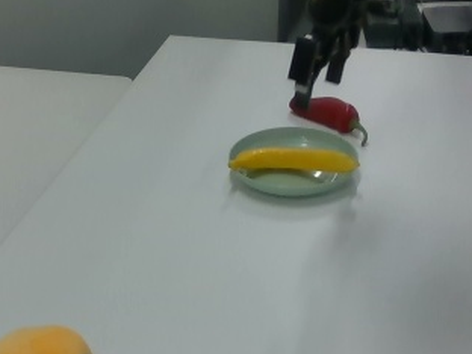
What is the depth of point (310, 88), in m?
1.21
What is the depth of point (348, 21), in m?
1.16
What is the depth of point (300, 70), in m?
1.21
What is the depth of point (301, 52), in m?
1.17
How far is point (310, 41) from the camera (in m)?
1.16
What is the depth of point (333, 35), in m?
1.19
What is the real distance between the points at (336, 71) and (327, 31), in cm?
11.7
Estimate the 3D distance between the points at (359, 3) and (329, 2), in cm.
3.9
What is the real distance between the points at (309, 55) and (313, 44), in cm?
1.5
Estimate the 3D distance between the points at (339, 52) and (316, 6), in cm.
12.0
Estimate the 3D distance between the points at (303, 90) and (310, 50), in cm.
6.5
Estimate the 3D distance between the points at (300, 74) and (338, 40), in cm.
6.7
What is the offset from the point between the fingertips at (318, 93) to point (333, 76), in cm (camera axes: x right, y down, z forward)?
2.6, -2.8, 2.2
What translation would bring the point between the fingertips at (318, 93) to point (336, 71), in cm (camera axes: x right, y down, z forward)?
2.9, -3.3, 1.5
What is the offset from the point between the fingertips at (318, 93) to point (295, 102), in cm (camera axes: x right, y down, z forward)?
-3.8, 2.0, -3.7
